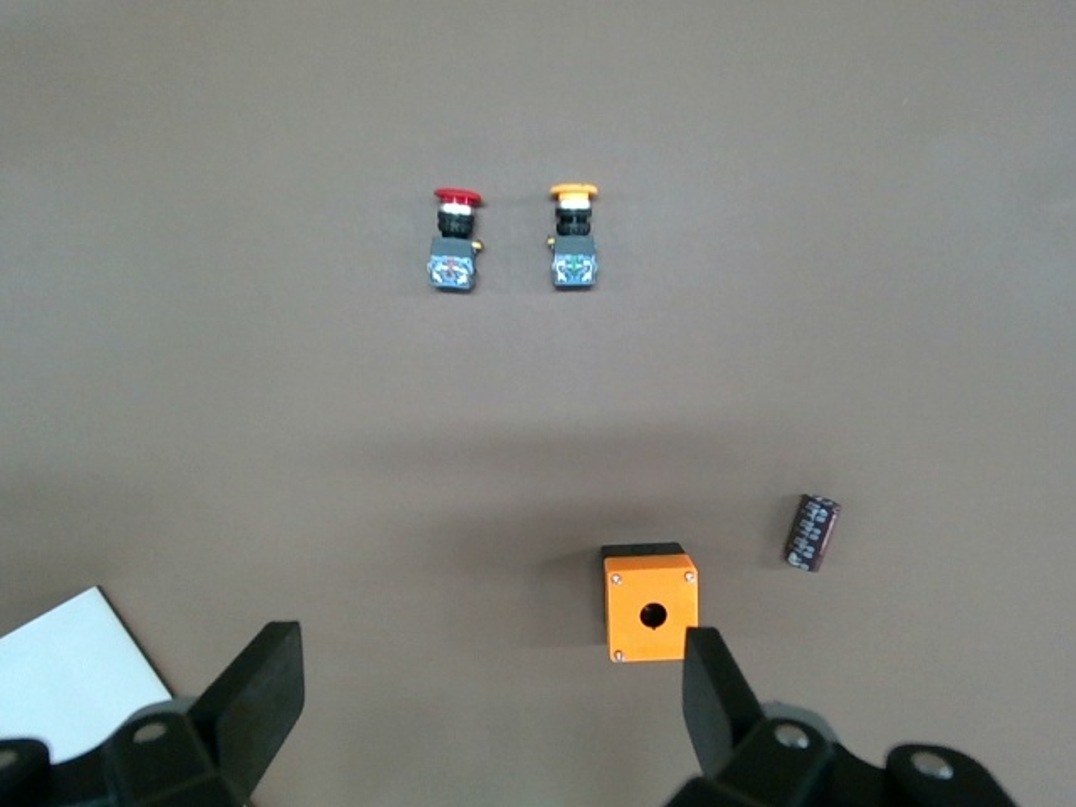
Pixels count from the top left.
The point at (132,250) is 0 mm above the table.
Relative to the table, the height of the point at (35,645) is 81 mm.
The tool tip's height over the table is 407 mm.
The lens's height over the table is 561 mm.
